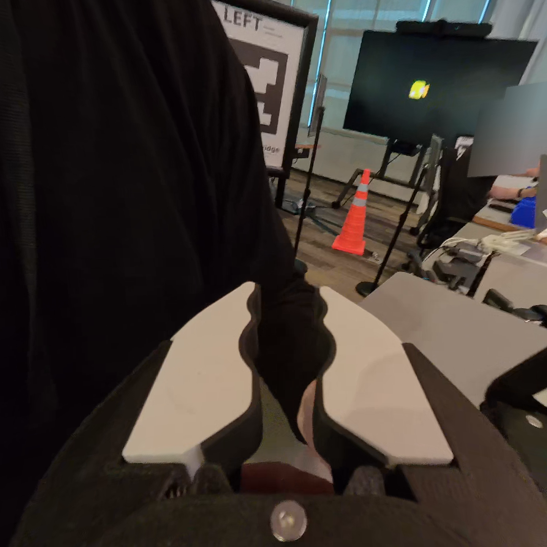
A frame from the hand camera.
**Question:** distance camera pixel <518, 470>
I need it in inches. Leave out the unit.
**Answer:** 2.2

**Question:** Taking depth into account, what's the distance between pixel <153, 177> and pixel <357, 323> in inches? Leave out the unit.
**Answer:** 7.4

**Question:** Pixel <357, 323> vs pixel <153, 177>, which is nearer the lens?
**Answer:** pixel <357, 323>

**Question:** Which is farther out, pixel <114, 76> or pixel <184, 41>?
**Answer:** pixel <184, 41>

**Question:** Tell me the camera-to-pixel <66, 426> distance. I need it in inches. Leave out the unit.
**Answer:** 7.7

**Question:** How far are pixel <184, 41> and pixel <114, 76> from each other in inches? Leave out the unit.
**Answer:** 2.7

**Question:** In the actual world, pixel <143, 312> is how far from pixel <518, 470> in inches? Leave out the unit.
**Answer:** 9.0

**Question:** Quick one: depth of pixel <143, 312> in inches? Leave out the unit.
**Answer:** 9.1

